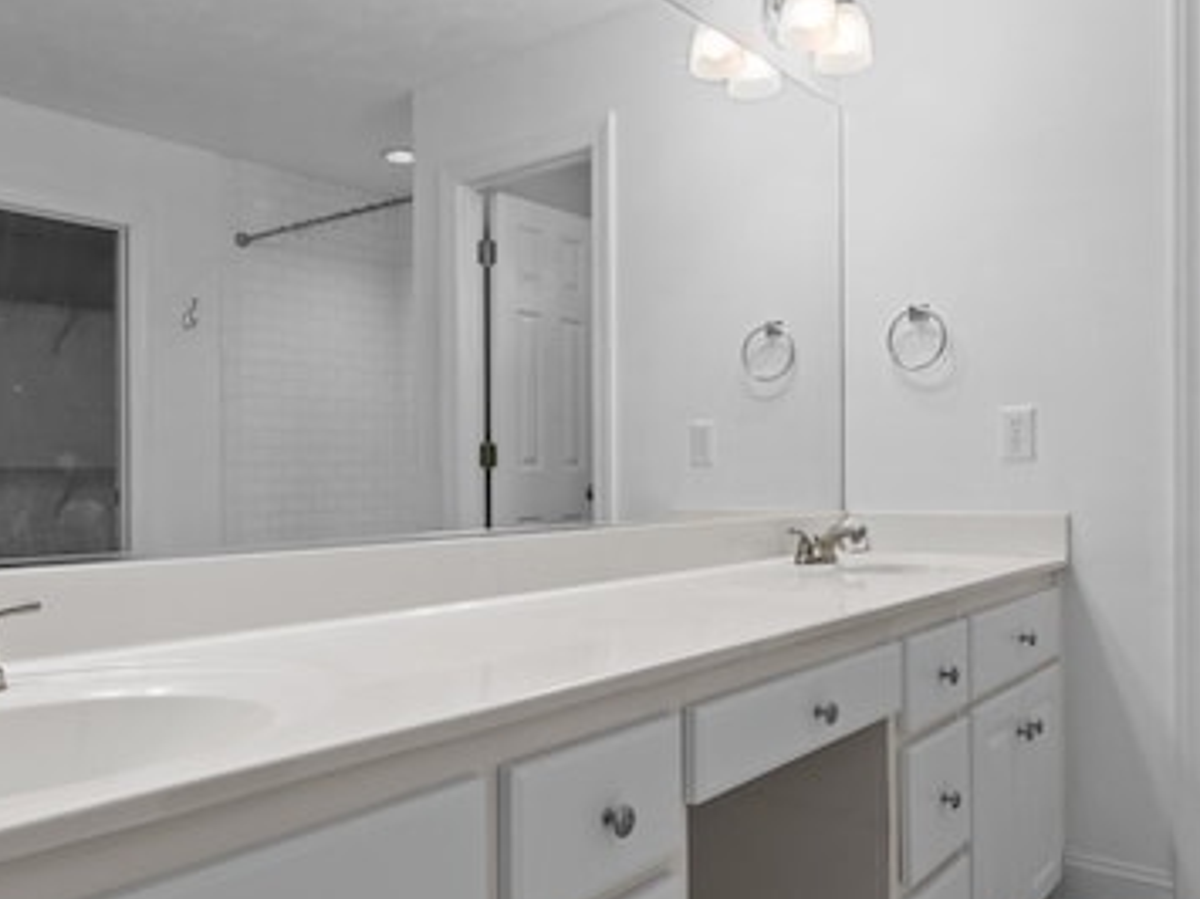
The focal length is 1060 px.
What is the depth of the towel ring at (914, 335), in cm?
252.1
